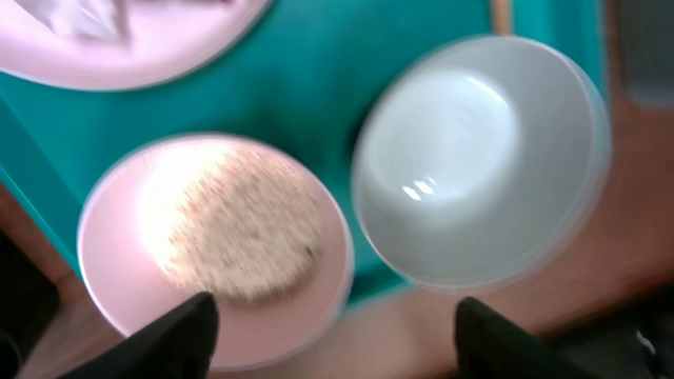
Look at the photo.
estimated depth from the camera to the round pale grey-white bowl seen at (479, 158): 7.9 inches
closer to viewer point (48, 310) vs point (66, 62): point (66, 62)
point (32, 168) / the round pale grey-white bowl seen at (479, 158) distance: 9.4 inches
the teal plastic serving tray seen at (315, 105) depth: 7.2 inches
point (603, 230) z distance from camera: 9.4 inches
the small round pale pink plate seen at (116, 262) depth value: 6.6 inches
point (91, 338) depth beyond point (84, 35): 2.2 inches
